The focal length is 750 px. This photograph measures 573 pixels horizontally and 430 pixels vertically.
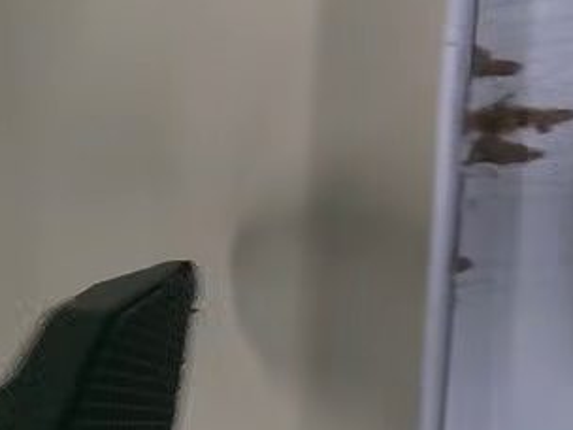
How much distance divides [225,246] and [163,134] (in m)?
0.019

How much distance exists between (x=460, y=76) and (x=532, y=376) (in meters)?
0.043

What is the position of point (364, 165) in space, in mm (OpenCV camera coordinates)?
(12, -7, 109)

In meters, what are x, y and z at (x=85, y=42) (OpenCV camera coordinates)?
(-0.030, -0.026, 0.116)

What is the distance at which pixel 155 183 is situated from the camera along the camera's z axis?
0.115m

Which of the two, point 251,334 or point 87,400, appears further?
point 251,334

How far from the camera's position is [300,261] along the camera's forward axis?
11.2 centimetres

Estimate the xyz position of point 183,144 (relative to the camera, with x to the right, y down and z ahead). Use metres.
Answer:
(-0.015, -0.011, 0.114)

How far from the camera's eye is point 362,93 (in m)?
0.109

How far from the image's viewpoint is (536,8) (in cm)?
9.7

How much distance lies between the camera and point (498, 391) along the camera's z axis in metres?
0.101

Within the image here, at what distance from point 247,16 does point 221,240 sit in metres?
0.034

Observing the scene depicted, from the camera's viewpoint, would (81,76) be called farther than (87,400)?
Yes

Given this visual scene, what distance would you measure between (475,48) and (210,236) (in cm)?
4.8

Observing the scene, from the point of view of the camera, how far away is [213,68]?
4.47 inches

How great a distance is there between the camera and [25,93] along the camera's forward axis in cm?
11.8

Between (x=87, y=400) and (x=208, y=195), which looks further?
(x=208, y=195)

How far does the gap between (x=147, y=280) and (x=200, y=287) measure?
0.025 m

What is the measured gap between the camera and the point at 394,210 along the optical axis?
0.110 meters

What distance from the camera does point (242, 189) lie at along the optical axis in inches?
4.43
